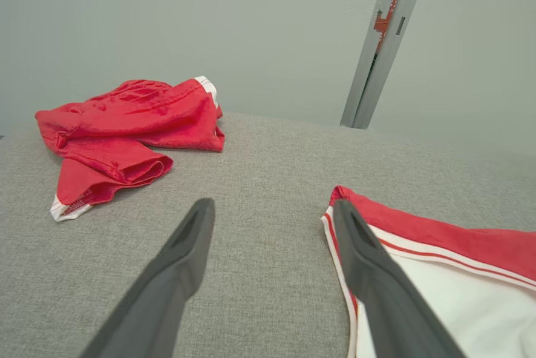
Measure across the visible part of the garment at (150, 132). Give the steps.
Actual span ≈ 16.9 cm
Endpoints: (62, 163), (220, 109)
Apparent span = √((220 - 62)² + (163 - 109)²) = 167 px
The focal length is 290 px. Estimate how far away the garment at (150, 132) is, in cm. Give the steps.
Depth = focal length · actual span / apparent span = 290 · 16.9 / 167 = 29.3 cm
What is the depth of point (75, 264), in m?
0.205
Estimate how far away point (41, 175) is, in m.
0.275
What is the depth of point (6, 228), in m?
0.223
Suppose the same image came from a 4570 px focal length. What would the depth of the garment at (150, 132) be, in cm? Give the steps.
Depth = focal length · actual span / apparent span = 4570 · 16.9 / 167 = 462.5 cm
